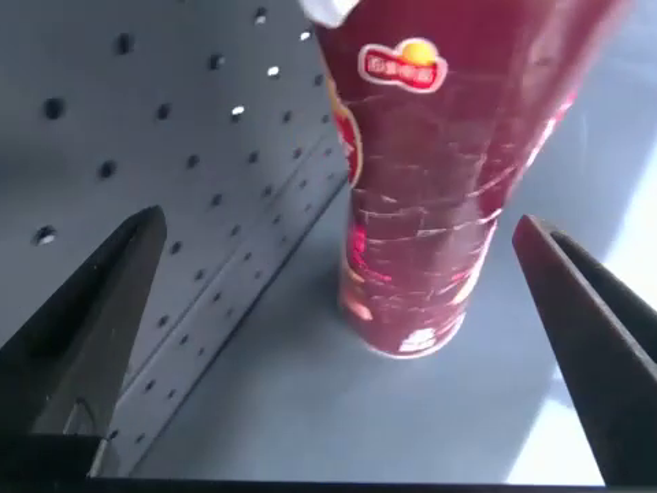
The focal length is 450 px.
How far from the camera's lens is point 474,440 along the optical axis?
0.198 meters

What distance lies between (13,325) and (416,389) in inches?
6.41

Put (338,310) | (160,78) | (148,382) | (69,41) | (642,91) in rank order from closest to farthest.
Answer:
1. (69,41)
2. (160,78)
3. (148,382)
4. (338,310)
5. (642,91)

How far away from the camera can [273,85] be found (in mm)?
170

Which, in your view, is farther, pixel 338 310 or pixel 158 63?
pixel 338 310

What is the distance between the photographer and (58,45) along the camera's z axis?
3.58 inches

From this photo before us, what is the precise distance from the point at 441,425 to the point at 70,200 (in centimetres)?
17.2

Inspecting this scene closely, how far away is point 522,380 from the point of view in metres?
0.211

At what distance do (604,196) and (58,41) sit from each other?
0.902ft

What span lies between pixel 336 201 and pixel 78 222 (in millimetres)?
163

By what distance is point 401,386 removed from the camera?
210 millimetres

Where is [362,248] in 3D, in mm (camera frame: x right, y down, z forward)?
(11, 1, 154)

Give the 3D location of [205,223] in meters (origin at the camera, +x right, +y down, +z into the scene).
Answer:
(-0.045, -0.008, 0.167)

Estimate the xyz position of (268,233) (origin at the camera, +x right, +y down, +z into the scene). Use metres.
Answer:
(-0.028, -0.006, 0.216)

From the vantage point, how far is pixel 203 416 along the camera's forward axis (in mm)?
205

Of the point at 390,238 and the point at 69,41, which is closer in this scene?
the point at 69,41

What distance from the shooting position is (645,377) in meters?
0.075

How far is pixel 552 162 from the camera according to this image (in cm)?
28.0

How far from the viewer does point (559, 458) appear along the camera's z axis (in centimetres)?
19.5

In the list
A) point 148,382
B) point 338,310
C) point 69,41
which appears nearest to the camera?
point 69,41

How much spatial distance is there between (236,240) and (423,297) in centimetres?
8.0

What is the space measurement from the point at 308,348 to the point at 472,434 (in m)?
0.082

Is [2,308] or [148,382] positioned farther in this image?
[148,382]
